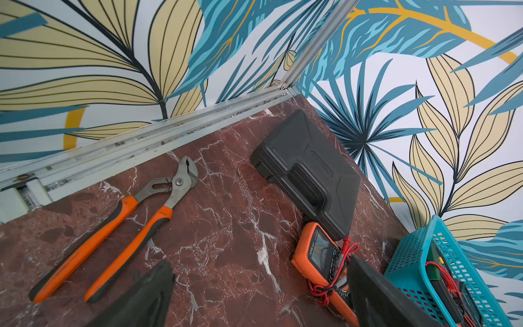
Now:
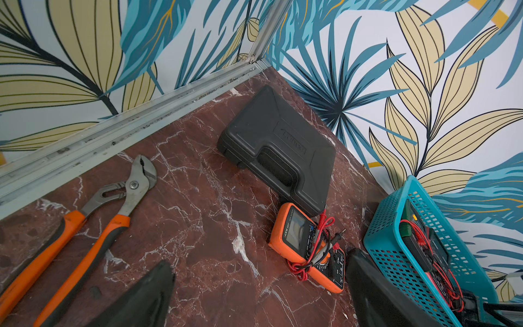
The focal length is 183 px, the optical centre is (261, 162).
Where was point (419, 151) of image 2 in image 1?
[444, 192]
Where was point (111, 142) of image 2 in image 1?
[160, 142]
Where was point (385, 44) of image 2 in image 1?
[414, 85]
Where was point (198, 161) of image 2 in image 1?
[233, 170]
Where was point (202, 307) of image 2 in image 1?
[226, 312]
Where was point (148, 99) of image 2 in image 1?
[193, 109]
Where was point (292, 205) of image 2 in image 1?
[317, 225]
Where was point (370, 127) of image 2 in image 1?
[394, 161]
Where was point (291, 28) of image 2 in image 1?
[324, 62]
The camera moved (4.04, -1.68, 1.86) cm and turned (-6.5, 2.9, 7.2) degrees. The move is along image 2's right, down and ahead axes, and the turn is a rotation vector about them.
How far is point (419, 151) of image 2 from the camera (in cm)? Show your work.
Same point in image 1: (444, 192)
Lens distortion: small
With the camera's turn undone = (444, 192) rotated by (6.5, -2.9, -7.2) degrees = (426, 149)
Shift in x = 426 - 419 = 7 px, too small to triangulate
Depth by eye ≈ 53.5 cm
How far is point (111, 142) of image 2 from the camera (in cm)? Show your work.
Same point in image 1: (160, 142)
Lens distortion: small
With the camera's turn undone = (160, 142) rotated by (6.5, -2.9, -7.2) degrees = (143, 134)
Shift in x = 143 - 111 = 32 px
Pixels from centre = 143 - 261 = -118 px
Depth = (focal length * move right - pixels from centre * move ahead) / shift = (183 * 4.04 - (-118) * 1.86) / 32 = (739.32 - (-219.48)) / 32 = 958.8 / 32 = 30.0 cm
